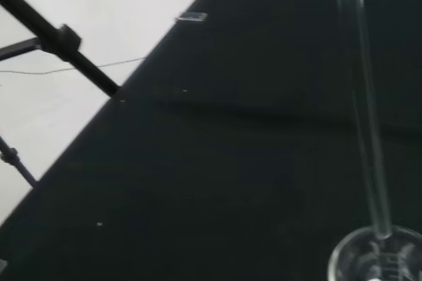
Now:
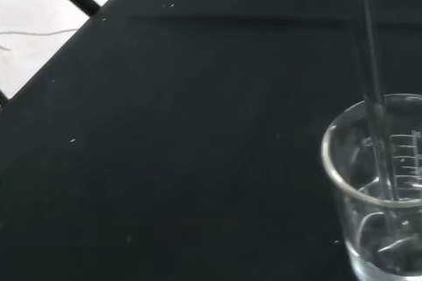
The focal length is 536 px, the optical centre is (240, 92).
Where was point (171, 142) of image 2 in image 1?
[189, 229]
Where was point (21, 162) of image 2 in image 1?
[56, 242]
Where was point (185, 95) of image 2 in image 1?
[200, 183]
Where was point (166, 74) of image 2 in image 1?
[182, 161]
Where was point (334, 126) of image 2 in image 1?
[337, 250]
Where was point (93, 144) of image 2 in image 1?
[120, 227]
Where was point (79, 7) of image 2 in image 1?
[99, 86]
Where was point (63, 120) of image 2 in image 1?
[92, 201]
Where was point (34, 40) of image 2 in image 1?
[27, 76]
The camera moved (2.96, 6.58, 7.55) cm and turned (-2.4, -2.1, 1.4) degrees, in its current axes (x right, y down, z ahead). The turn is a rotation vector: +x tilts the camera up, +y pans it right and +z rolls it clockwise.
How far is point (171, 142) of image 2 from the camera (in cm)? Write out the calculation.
In image 1: (189, 229)
Lens distortion: small
Without the rotation = (189, 229) rotated by (2.4, 2.1, -1.4) degrees = (212, 206)
Parallax in y = 206 - 142 = 64 px
Pixels from centre = 206 - 92 = 114 px
Depth = (focal length · move down - pixels from centre · move ahead) / parallax = (536 · 6.58 - 114 · 7.55) / 64 = (3526.88 - 860.7) / 64 = 2666.18 / 64 = 41.7 cm
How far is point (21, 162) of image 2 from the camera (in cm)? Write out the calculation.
In image 1: (56, 242)
Lens distortion: small
Without the rotation = (56, 242) rotated by (2.4, 2.1, -1.4) degrees = (83, 221)
Parallax in x = 83 - 21 = 62 px
Pixels from centre = 83 - 240 = -157 px
Depth = (focal length · move right - pixels from centre · move ahead) / parallax = (536 · 2.96 - (-157) · 7.55) / 62 = (1586.56 - (-1185.35)) / 62 = 2771.91 / 62 = 44.7 cm
